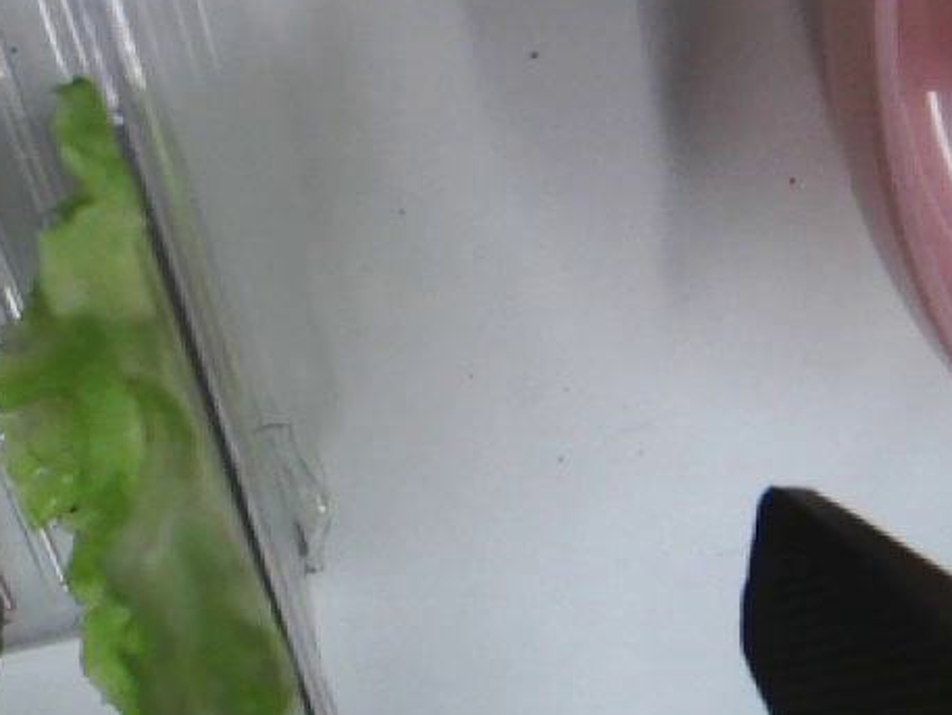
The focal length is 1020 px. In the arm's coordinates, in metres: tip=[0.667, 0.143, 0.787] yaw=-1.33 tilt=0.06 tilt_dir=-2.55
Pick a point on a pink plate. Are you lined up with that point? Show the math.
Pink plate: at (936, 101)
Going straight down, the gripper lands at: (356, 344)
Error right in the picture ≈ 0.083 m
Error up in the picture ≈ 0.044 m
Picture right, in the arm's axes = (cos(yaw), sin(yaw)) = (cos(-1.33), sin(-1.33)) = (0.238, -0.971)
Picture up, in the arm's axes = (-sin(yaw), cos(yaw)) = (0.971, 0.238)
Move = error right × picture right + error up × picture up = 0.083 × (0.238, -0.971) + 0.044 × (0.971, 0.238) = (0.062, -0.070) m
Target = tip + move = (0.667, 0.143) + (0.062, -0.070) = (0.729, 0.073) m
Distance to move = √(0.062² + (-0.070)²) = 0.094 m
Lined up (within 0.02 m)? 0.094 ≥ 0.02, so no
